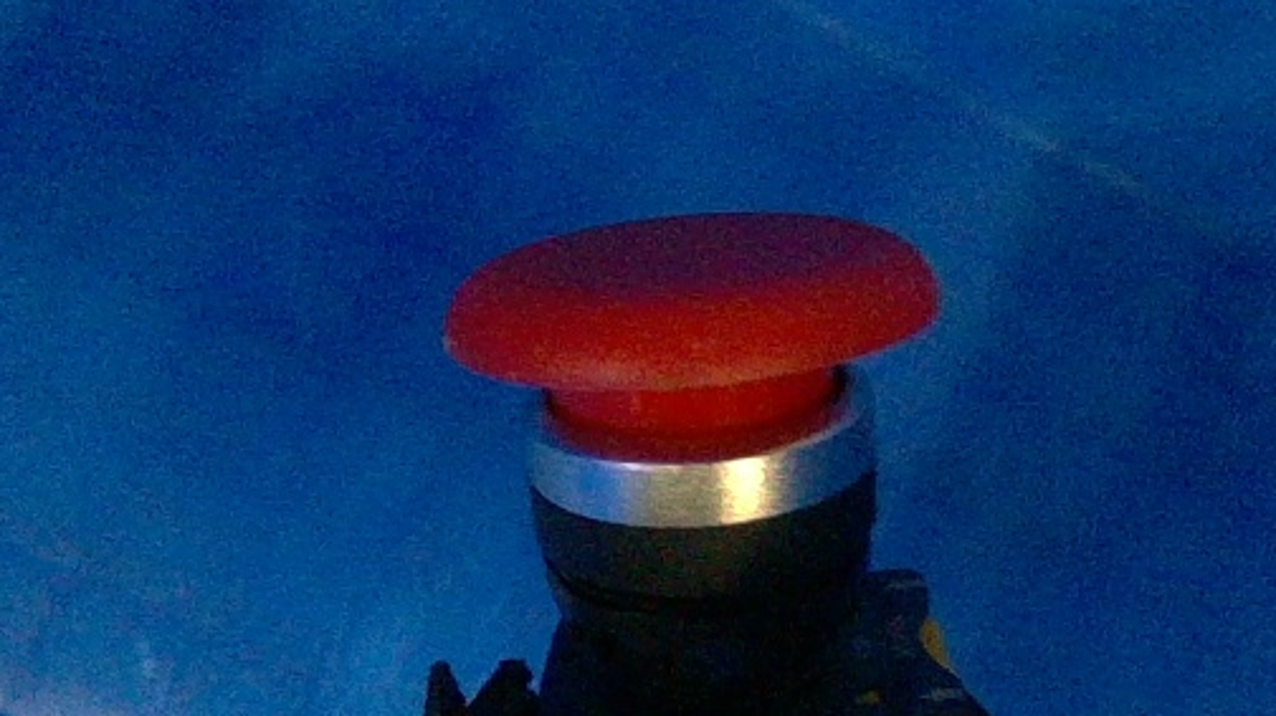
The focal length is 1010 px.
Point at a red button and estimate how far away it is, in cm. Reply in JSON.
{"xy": [692, 322], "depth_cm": 6.9}
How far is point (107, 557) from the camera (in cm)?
16.2
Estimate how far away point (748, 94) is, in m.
0.187
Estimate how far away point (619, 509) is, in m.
0.076
